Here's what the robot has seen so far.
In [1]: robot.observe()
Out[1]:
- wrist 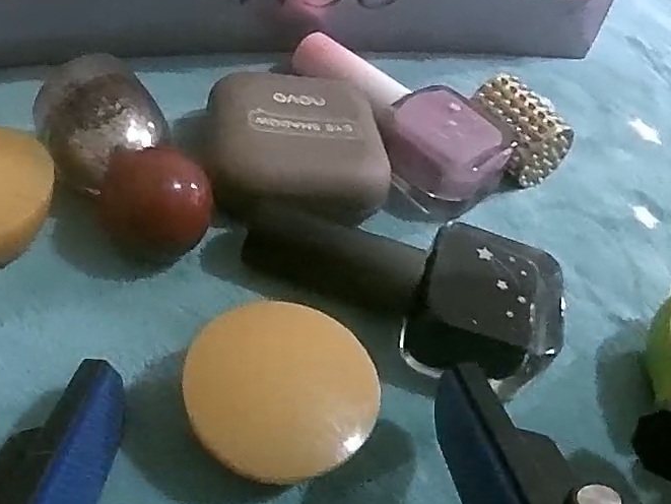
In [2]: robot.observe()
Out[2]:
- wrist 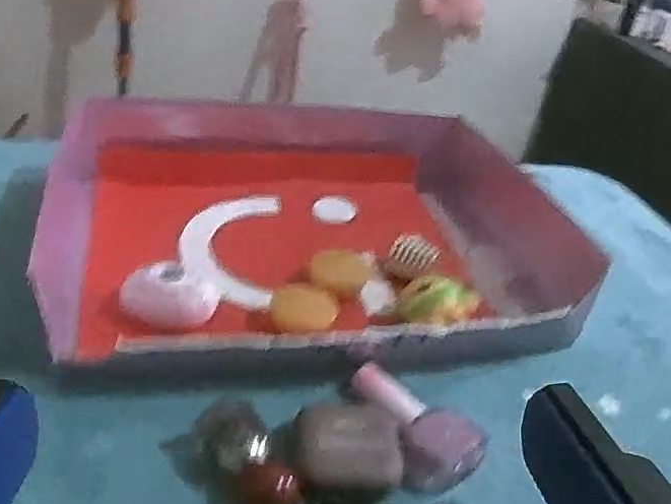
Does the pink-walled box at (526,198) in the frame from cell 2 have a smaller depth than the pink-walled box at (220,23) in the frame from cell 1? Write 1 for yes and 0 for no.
0
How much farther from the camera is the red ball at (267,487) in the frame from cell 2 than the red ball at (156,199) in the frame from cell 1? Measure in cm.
9.9 cm
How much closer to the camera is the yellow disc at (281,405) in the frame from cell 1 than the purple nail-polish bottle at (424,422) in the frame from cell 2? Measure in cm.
16.6 cm
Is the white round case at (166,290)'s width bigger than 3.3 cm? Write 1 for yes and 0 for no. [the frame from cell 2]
1
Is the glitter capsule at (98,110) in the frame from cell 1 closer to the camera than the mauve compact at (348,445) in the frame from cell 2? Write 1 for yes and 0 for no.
1
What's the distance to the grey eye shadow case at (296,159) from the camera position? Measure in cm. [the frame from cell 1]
~15.7 cm
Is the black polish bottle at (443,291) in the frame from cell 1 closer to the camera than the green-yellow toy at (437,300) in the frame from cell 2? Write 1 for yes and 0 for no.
1
